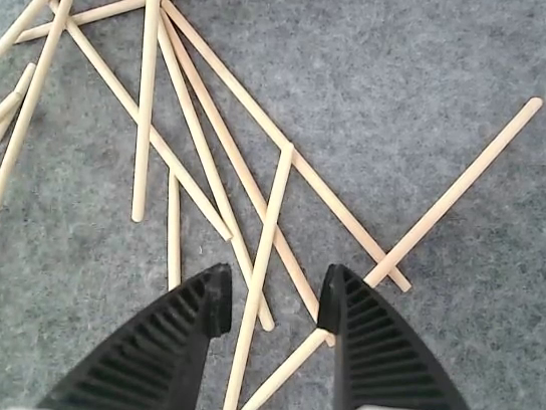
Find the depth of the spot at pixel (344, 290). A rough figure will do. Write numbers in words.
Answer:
twelve centimetres
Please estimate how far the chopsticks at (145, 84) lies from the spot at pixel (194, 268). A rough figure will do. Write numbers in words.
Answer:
nine centimetres
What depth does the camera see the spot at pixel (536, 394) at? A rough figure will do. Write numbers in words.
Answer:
eighteen centimetres
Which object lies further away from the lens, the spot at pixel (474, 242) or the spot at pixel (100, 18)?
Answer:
the spot at pixel (100, 18)
